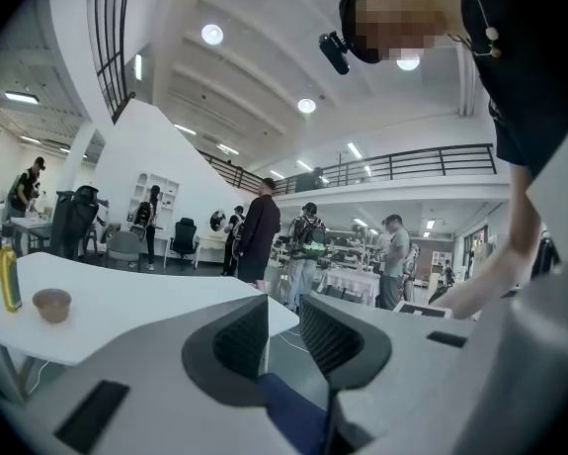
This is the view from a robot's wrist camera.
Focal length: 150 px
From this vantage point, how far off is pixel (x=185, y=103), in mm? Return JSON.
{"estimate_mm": 3571}
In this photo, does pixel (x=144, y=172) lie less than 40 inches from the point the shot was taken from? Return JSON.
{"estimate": false}
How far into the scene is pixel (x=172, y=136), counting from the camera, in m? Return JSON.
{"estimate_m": 2.519}
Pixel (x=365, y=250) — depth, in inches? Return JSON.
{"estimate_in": 127.7}
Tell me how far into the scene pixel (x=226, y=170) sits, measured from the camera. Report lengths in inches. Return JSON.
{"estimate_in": 189.8}
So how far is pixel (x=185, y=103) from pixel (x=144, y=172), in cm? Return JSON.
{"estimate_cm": 347.8}
